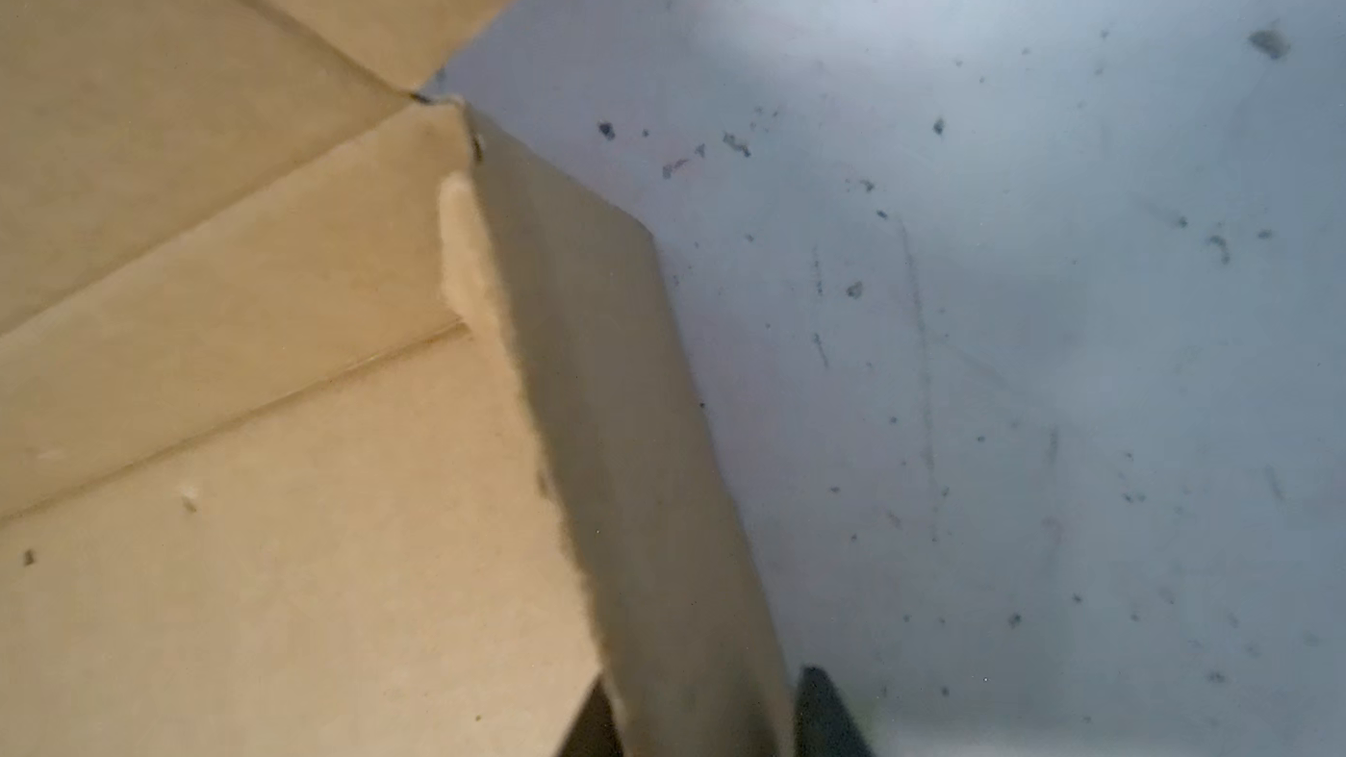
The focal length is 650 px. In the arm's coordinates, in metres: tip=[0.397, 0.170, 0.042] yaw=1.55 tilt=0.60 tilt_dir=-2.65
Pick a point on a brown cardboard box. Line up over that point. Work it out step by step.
Brown cardboard box: pixel (234, 429)
Spot straight below the gripper: (696, 706)
Gap right in the picture ≈ -0.115 m
Gap up in the picture ≈ 0.034 m
Picture right, in the arm's axes = (cos(yaw), sin(yaw)) = (cos(1.55), sin(1.55)) = (0.021, 1.000)
Picture up, in the arm's axes = (-sin(yaw), cos(yaw)) = (-1.000, 0.021)
Move = gap right × picture right + gap up × picture up = -0.115 × (0.021, 1.000) + 0.034 × (-1.000, 0.021) = (-0.036, -0.114) m
Target = tip + move = (0.397, 0.170) + (-0.036, -0.114) = (0.361, 0.056) m
Distance to move = √((-0.036)² + (-0.114)²) = 0.120 m
Already lined up (within 0.02 m)? 0.120 ≥ 0.02, so no
